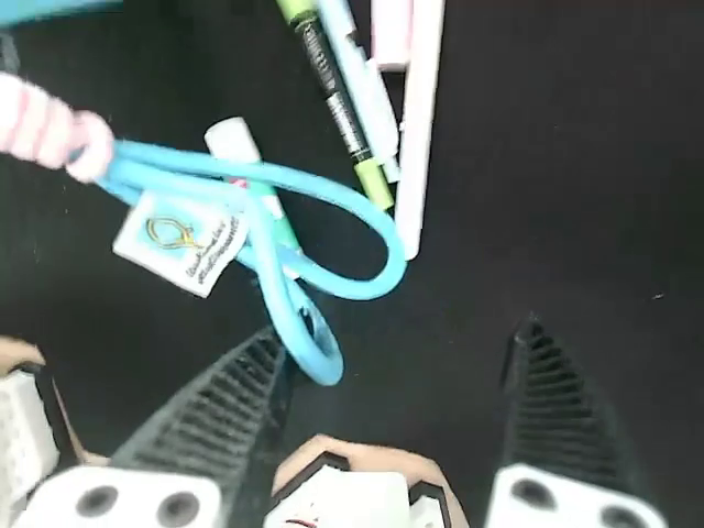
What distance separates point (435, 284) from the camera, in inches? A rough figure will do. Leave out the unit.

10

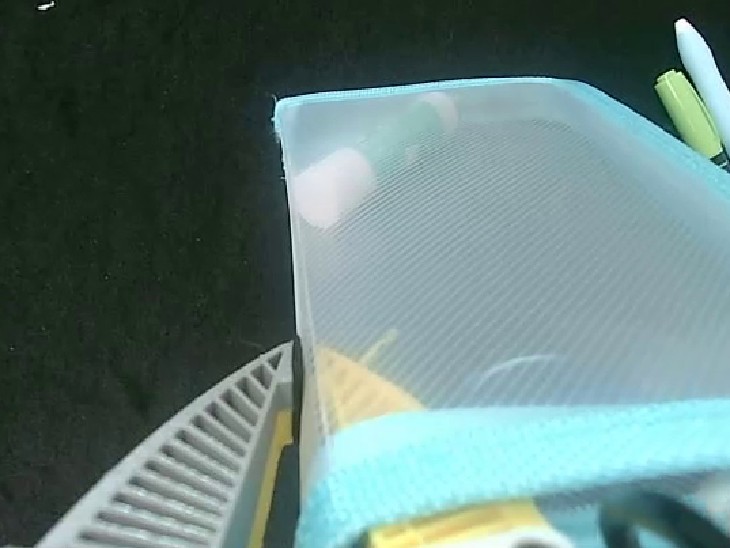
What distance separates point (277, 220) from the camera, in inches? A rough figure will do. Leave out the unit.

11

